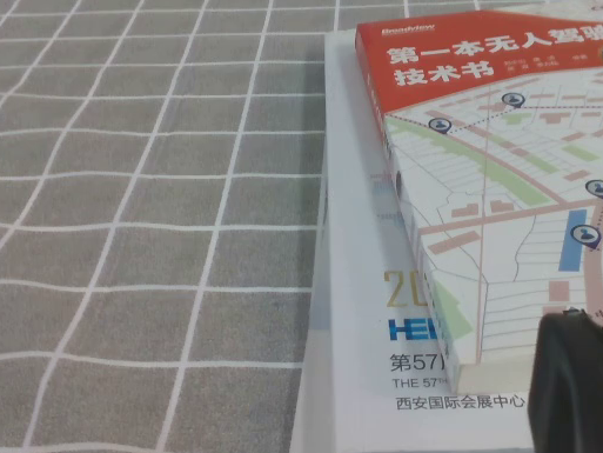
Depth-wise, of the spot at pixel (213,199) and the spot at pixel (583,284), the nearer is the spot at pixel (583,284).
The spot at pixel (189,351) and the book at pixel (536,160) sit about 0.165 m from each other.
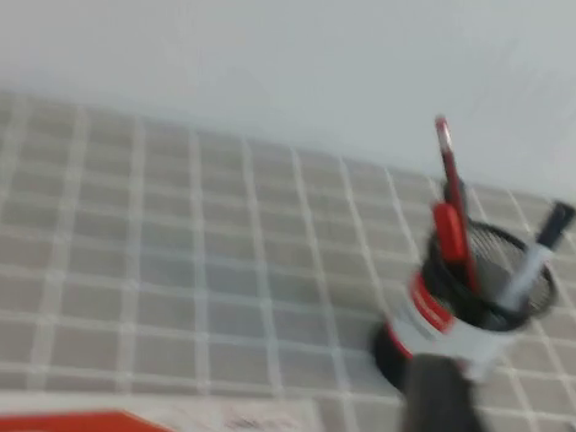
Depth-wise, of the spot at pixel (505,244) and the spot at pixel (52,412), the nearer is the spot at pixel (52,412).
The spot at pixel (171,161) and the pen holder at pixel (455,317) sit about 0.296 m from each other.
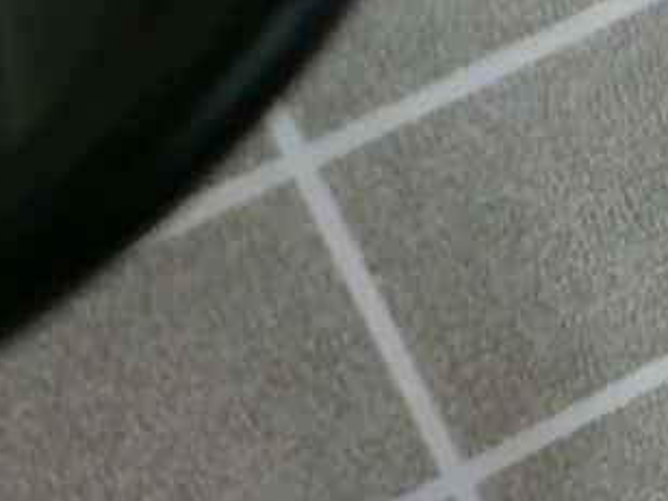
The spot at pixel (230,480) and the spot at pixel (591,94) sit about 0.057 m from each other.
